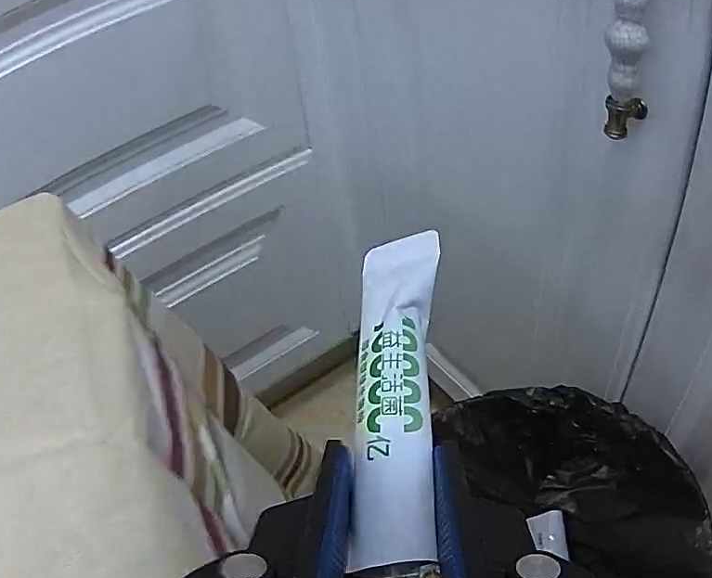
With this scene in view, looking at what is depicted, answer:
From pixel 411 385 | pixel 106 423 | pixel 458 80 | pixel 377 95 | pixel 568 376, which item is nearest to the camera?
pixel 411 385

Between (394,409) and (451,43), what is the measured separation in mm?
360

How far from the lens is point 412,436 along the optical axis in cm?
12.5

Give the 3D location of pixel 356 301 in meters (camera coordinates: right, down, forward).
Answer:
(0.001, 0.017, 0.828)

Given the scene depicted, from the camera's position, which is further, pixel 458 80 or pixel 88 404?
pixel 458 80

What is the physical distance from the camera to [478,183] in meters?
0.473

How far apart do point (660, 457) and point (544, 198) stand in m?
0.218

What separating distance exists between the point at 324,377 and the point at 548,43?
65.2cm

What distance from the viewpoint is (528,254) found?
1.518ft

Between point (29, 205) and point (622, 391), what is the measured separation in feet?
1.523

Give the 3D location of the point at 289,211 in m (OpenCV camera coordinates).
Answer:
(-0.079, -0.090, 0.665)

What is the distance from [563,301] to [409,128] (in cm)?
21.4

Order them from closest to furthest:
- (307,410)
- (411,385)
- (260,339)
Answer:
(411,385)
(260,339)
(307,410)

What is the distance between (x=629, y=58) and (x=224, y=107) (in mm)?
407

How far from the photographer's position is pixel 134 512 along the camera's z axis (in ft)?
0.529

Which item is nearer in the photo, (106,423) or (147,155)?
(106,423)

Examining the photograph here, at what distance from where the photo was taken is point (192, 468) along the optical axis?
0.224m

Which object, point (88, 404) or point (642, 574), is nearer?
point (88, 404)

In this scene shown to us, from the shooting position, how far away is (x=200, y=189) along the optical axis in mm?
582

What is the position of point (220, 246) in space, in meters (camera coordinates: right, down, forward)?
(-0.153, -0.049, 0.634)

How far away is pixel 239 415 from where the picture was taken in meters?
0.469

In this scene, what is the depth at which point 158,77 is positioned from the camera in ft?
1.602

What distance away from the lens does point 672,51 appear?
0.255m
